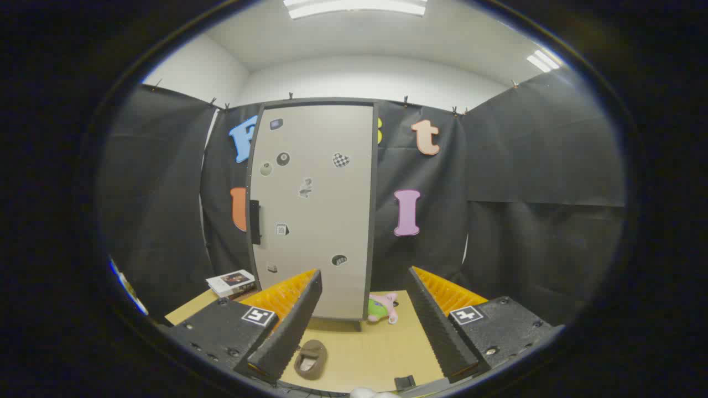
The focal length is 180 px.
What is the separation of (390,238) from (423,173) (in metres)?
0.493

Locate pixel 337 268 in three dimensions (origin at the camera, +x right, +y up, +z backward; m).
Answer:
(-0.063, -0.213, -0.506)

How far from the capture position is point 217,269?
984 mm

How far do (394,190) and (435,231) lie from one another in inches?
15.27

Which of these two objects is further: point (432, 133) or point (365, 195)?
point (432, 133)

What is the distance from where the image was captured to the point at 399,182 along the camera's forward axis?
3.409 ft

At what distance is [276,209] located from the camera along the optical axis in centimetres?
49.4

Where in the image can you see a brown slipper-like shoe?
(310, 358)

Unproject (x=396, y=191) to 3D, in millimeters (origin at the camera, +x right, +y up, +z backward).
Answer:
(221, 99, -1037)

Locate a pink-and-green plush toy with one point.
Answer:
(383, 307)

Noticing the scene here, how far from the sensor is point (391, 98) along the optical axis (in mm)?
1027

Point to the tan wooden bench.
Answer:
[365,354]

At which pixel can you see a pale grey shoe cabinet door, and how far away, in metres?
[315, 210], 0.497 metres

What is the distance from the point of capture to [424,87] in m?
1.024

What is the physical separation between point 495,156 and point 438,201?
19.72 inches

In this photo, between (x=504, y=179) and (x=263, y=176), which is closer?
(x=263, y=176)

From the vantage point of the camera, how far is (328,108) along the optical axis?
486 mm

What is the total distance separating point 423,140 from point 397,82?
1.961ft

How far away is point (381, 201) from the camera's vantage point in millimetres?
1034

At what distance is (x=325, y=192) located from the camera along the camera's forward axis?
1.627 feet
